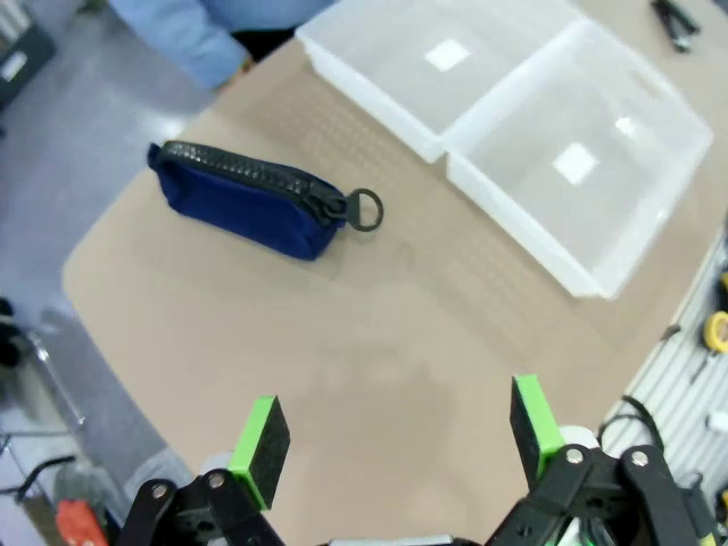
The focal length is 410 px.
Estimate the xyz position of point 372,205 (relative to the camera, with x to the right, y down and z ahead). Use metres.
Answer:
(0.006, -0.080, 0.434)

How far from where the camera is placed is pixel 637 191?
16.60 inches

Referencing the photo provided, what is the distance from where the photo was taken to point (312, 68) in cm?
46.9

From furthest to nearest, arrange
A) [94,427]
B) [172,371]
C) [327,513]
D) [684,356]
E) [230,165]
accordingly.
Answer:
[94,427], [684,356], [172,371], [327,513], [230,165]

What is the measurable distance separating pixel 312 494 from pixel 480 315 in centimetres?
25.3

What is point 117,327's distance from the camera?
42.4 cm

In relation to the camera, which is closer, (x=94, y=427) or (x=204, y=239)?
(x=204, y=239)

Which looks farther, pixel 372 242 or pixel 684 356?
pixel 684 356

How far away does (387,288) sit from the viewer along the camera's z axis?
1.370 ft

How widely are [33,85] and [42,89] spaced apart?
13.4 centimetres

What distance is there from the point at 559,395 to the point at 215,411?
0.36 metres

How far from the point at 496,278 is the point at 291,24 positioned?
52.3cm

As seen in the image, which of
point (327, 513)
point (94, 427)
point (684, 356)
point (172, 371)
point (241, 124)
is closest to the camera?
point (327, 513)

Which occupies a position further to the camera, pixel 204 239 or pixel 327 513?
pixel 204 239

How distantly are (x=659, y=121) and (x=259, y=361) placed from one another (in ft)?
1.85

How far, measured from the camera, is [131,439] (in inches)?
50.22

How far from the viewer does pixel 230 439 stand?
39.7cm

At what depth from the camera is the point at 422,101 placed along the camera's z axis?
1.479 feet

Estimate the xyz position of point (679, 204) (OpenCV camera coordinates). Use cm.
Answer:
(40.4, -9.8, 41.8)

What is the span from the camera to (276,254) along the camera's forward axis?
0.43 m

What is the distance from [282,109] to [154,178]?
0.18m

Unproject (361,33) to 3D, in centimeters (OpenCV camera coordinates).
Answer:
(-0.7, -31.2, 45.9)

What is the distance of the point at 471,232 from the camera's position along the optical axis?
0.42 metres
